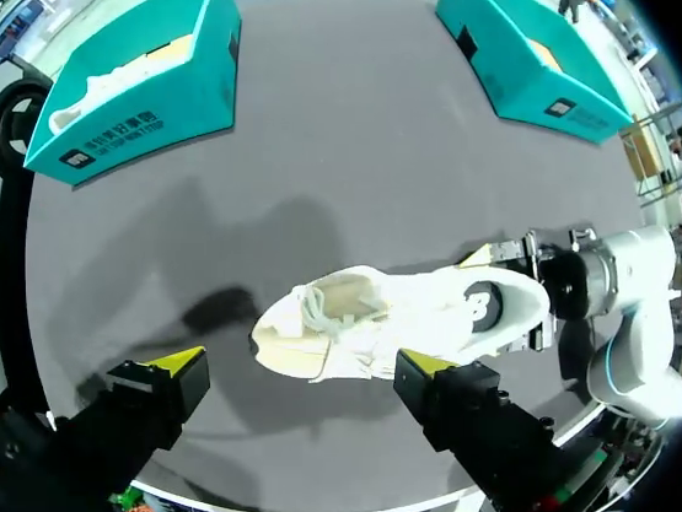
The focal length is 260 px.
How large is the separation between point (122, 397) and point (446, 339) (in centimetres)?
21.6

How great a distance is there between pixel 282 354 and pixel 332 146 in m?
0.243

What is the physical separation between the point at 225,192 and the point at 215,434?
334 millimetres

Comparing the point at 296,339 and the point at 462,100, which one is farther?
the point at 462,100

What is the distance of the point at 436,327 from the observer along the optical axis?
197 mm

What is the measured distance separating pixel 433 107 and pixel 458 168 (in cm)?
9.9

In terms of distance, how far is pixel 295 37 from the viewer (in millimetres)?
317

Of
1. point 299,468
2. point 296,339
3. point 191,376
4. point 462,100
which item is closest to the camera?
point 191,376

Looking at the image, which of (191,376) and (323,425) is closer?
(191,376)

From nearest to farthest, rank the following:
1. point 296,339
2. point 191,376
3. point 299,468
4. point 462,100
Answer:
point 191,376 → point 296,339 → point 299,468 → point 462,100

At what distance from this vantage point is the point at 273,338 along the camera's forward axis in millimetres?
224

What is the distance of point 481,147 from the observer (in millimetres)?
310

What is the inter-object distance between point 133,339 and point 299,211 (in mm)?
305

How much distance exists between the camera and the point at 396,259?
0.966 ft

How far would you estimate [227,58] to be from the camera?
0.864 feet

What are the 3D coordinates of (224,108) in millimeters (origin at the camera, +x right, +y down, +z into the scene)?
(-142, -189, 267)

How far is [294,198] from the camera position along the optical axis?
296 millimetres

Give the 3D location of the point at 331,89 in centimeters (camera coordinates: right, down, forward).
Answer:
(-0.8, -23.3, 30.9)

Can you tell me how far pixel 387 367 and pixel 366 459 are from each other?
20.3cm

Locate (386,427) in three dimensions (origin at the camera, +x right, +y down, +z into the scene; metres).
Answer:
(0.065, 0.220, 0.279)

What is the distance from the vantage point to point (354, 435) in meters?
0.277

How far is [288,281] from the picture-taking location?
11.36 inches

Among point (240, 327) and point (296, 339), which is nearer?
point (296, 339)
